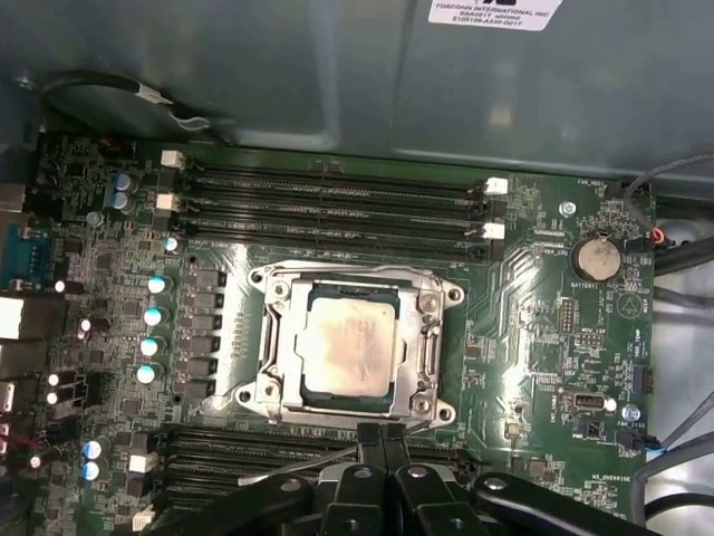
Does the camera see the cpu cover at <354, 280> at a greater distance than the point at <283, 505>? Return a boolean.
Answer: true
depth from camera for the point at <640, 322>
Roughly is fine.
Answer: 21 centimeters
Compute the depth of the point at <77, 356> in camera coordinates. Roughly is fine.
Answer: 21 centimeters
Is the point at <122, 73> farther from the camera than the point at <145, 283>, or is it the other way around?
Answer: the point at <145, 283>
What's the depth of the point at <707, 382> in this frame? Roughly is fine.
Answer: 22 centimeters
